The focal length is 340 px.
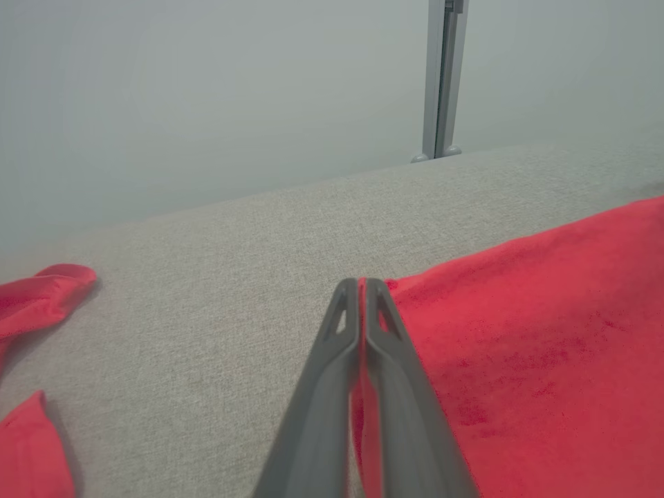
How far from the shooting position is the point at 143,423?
0.17 meters

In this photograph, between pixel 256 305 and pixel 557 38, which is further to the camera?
pixel 557 38

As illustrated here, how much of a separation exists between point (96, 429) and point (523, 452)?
193mm

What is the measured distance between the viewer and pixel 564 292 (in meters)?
0.18

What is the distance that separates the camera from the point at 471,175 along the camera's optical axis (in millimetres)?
322

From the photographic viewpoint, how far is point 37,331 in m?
0.23

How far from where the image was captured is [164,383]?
18.7 centimetres

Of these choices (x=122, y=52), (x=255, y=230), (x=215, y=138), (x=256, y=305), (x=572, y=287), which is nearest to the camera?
(x=572, y=287)

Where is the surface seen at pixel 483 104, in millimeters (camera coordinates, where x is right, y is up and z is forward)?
(294, 281, 637)

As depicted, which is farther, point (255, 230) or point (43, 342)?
point (255, 230)

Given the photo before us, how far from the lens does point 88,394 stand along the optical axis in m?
0.19

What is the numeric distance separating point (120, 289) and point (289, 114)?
407mm

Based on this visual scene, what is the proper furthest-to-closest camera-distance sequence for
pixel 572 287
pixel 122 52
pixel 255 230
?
pixel 122 52 > pixel 255 230 > pixel 572 287

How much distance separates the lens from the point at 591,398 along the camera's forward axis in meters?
0.14

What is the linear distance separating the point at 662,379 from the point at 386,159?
1.864ft

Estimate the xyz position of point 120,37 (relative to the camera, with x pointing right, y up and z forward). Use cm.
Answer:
(-27.7, 27.8, 46.1)

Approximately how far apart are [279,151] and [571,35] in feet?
1.90

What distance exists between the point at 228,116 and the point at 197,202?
162 millimetres

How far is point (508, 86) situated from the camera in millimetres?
621

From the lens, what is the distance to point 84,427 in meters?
0.18

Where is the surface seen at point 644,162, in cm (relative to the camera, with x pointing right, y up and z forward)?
(30.5, 8.4, 30.1)

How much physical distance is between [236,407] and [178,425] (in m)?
0.03

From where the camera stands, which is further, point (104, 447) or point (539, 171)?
point (539, 171)
